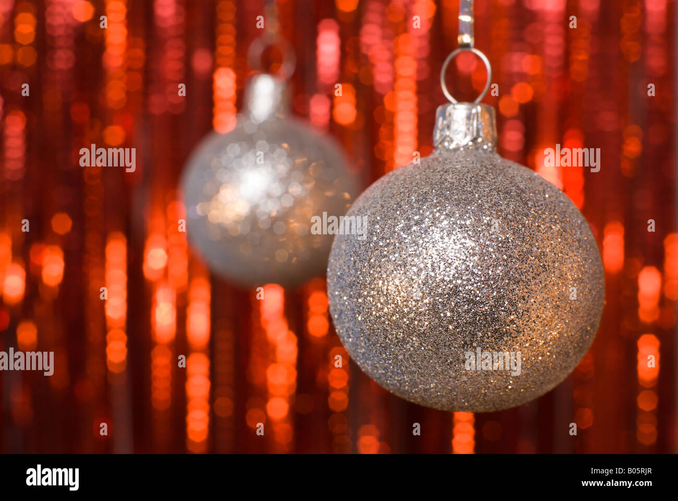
### Estimate the true distance between the glitter silver bauble at (465, 277) and the metal hanging loop at (447, 63).
6.9 centimetres

### Before I do anything, I need to know how wide the ornament cap at (465, 127) is.
1.5 centimetres

### How wide does the metal hanging loop at (447, 63) measure?
1.3 centimetres

### What does the glitter silver bauble at (465, 277) measure across?
5.8 centimetres

### Measure how far the christmas ornament at (265, 191) and the ornament cap at (465, 127) are from each other.
6.1 centimetres

### closer to camera: the glitter silver bauble at (465, 277) or the christmas ornament at (265, 191)?
the glitter silver bauble

